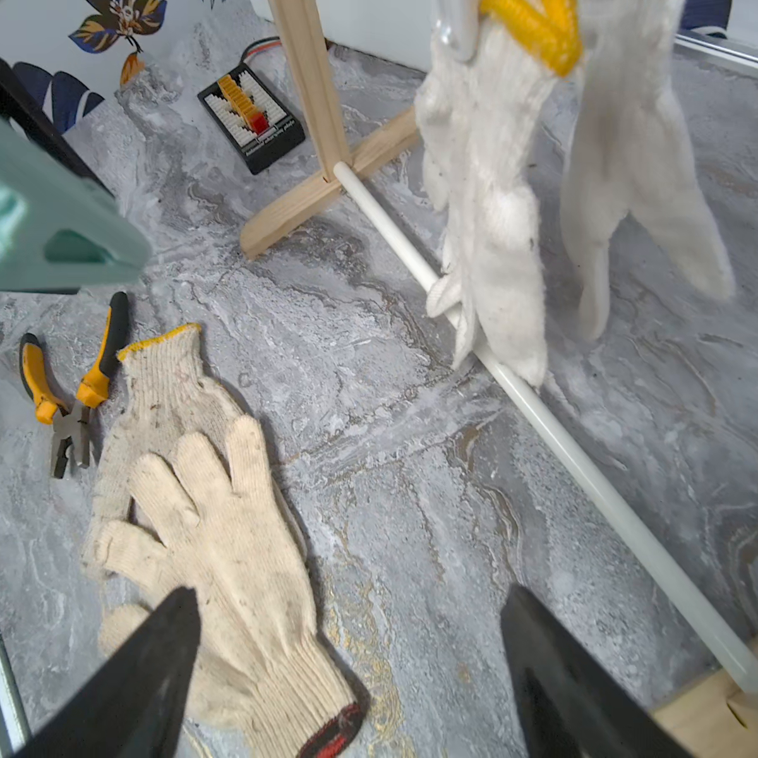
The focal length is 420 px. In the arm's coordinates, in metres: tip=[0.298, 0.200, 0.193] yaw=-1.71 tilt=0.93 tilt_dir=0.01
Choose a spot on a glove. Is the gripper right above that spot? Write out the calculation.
Glove: pixel (271, 688)
Going straight down, the gripper lands at: (411, 599)
Offset right in the image ≈ -0.085 m
Offset up in the image ≈ -0.045 m
Image right, in the arm's axes = (cos(yaw), sin(yaw)) = (cos(-1.71), sin(-1.71)) = (-0.139, -0.990)
Image up, in the arm's axes = (-sin(yaw), cos(yaw)) = (0.990, -0.139)
Move = offset right × image right + offset up × image up = -0.085 × (-0.139, -0.990) + (-0.045) × (0.990, -0.139) = (-0.033, 0.090) m
New position = tip + move = (0.298, 0.200) + (-0.033, 0.090) = (0.265, 0.290) m
Distance to move = √((-0.033)² + 0.090²) = 0.096 m
Lined up (within 0.02 m)? 0.096 ≥ 0.02, so no
